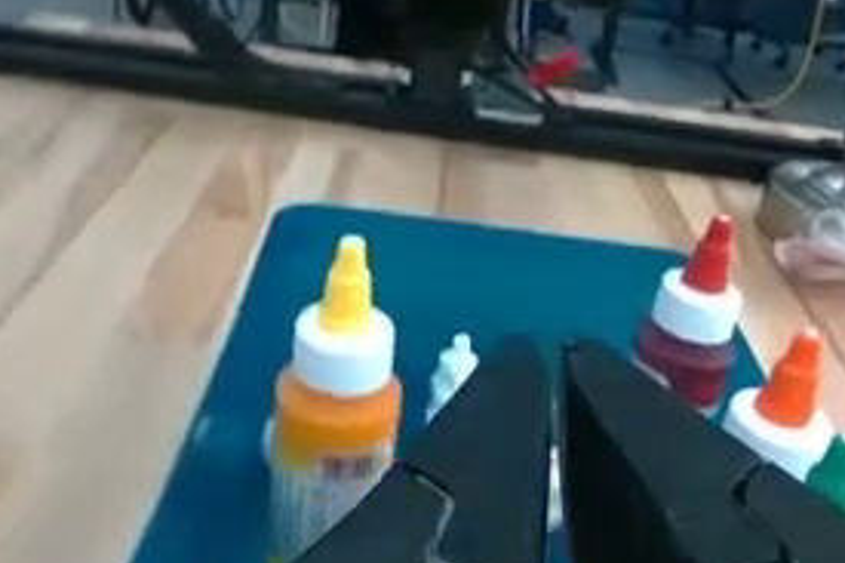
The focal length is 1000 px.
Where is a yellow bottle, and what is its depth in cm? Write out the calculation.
Pixel: (339, 395)
Edges: (278, 400), (398, 413)
Span in pixels = √((398 − 278)² + (413 − 400)²) = 121 px
True span ≈ 3.2 cm
Depth = focal length × true span / span in pixels = 1000 × 3.2 / 121 = 26.4 cm
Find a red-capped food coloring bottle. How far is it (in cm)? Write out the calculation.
Pixel: (686, 349)
Edges: (658, 289), (737, 323)
Span in pixels = √((737 − 658)² + (323 − 289)²) = 86 px
True span ≈ 2.8 cm
Depth = focal length × true span / span in pixels = 1000 × 2.8 / 86 = 32.6 cm
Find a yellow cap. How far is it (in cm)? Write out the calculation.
Pixel: (345, 290)
Edges: (345, 238), (345, 333)
Span in pixels = 333 − 238 = 95 px
True span ≈ 2.5 cm
Depth = focal length × true span / span in pixels = 1000 × 2.5 / 95 = 26.3 cm
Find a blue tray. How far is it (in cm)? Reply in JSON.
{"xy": [474, 281], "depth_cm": 43.9}
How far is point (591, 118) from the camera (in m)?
0.784
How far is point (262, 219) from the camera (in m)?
0.562
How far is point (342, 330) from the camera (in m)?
0.267
